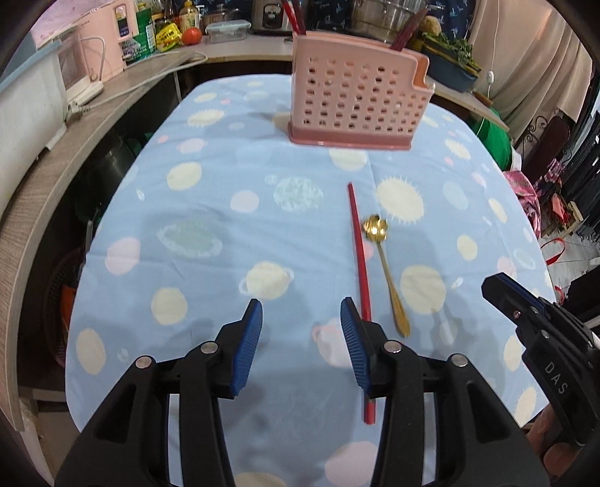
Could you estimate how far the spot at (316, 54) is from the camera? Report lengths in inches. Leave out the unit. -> 7.0
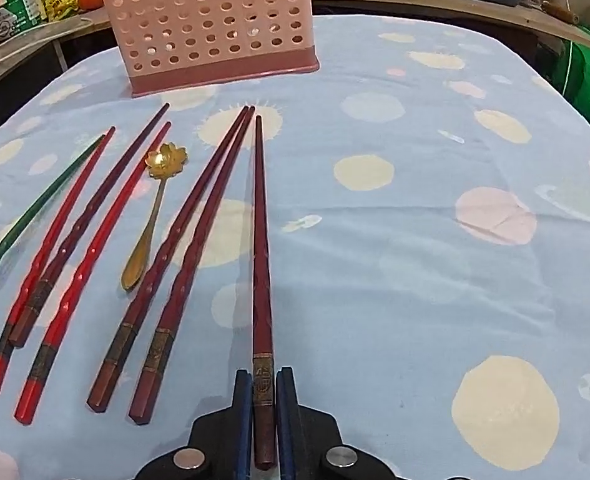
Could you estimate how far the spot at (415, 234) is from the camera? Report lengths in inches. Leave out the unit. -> 7.3
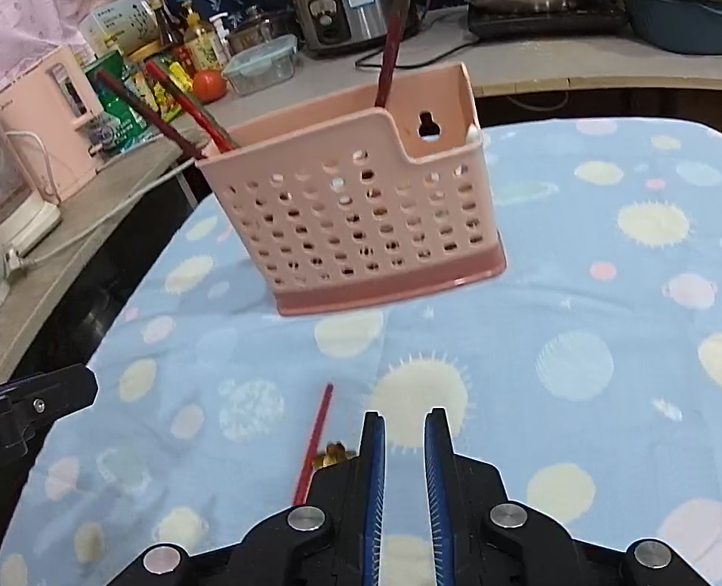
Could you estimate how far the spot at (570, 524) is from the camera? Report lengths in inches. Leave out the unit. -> 7.6
